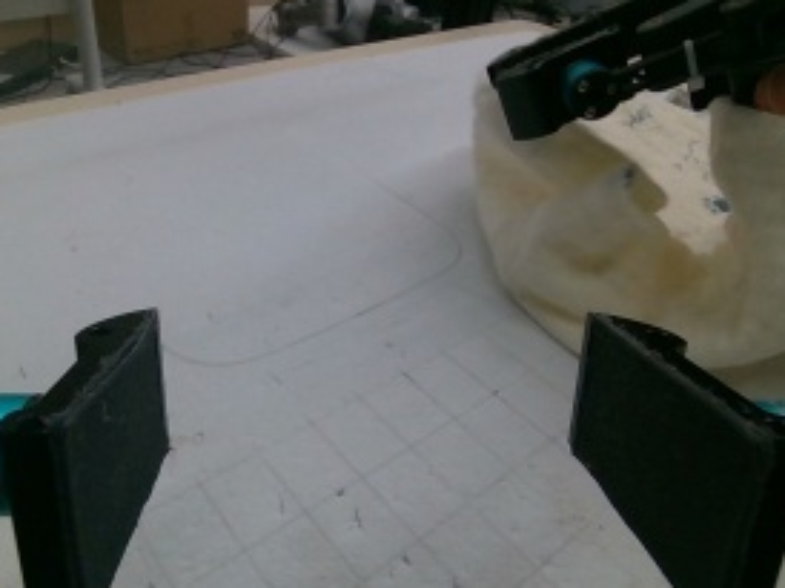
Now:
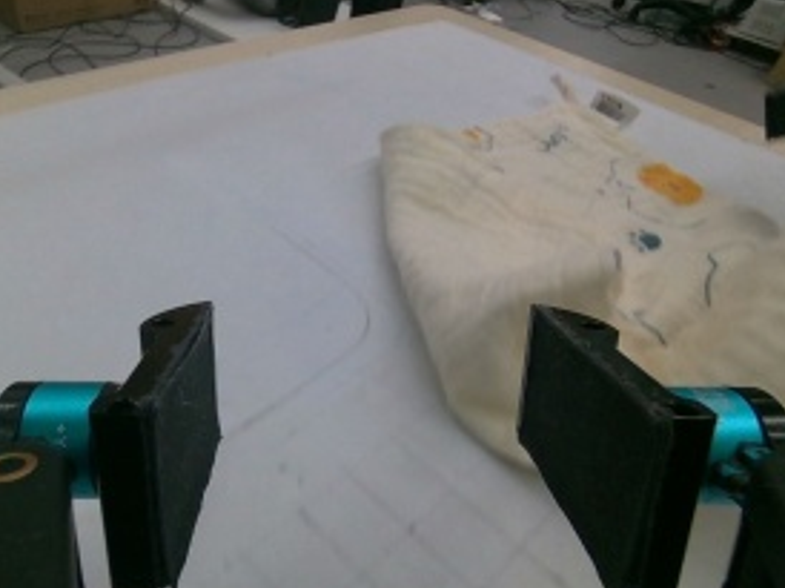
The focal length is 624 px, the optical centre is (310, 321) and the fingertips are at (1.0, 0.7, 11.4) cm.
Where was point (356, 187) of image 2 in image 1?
[453, 155]
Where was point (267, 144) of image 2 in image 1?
[372, 124]
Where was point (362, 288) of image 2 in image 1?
[455, 228]
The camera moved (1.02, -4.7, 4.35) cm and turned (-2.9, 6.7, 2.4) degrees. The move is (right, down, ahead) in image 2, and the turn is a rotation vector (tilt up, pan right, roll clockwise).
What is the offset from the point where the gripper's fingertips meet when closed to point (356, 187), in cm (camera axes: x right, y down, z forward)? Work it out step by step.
Match in image 1: (453, 155)
Lens distortion: small
Without the rotation = (453, 155) rotated by (2.9, -6.7, -2.4) degrees = (372, 120)
Shift in y = 120 - 187 = -67 px
Pixels from centre = 120 - 321 = -201 px
Depth = (focal length * move down - pixels from centre * move ahead) / shift = (624 * (-4.7) - (-201) * 4.35) / (-67) = (-2932.8 - (-874.35)) / (-67) = -2058.45 / (-67) = 30.7 cm
Right of the camera = (x - centre x) * depth / focal length = (356 - 310) * 30.7 / 624 = 2.3 cm
Down from the camera = (y - centre y) * depth / focal length = (187 - 321) * 30.7 / 624 = -6.6 cm
Offset = (right, down, depth) - fingertips = (2.3, -6.6, 30.7) - (1.0, 0.7, 11.4) = (1.3, -7.3, 19.3) cm
Is that point where the fingertips would close? no
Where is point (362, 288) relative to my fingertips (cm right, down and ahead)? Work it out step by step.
Match in image 1: (455, 228)
Lens distortion: small
Without the rotation = (455, 228) rotated by (2.9, -6.7, -2.4) degrees = (376, 193)
Shift in y = 193 - 288 = -95 px
Pixels from centre = 193 - 321 = -128 px
Depth = (focal length * move down - pixels from centre * move ahead) / shift = (624 * (-4.7) - (-128) * 4.35) / (-95) = (-2932.8 - (-556.8)) / (-95) = -2376 / (-95) = 25.0 cm
Right of the camera = (x - centre x) * depth / focal length = (362 - 310) * 25.0 / 624 = 2.1 cm
Down from the camera = (y - centre y) * depth / focal length = (288 - 321) * 25.0 / 624 = -1.3 cm
Offset = (right, down, depth) - fingertips = (2.1, -1.3, 25.0) - (1.0, 0.7, 11.4) = (1.1, -2.0, 13.6) cm
Is that point where the fingertips would close? no
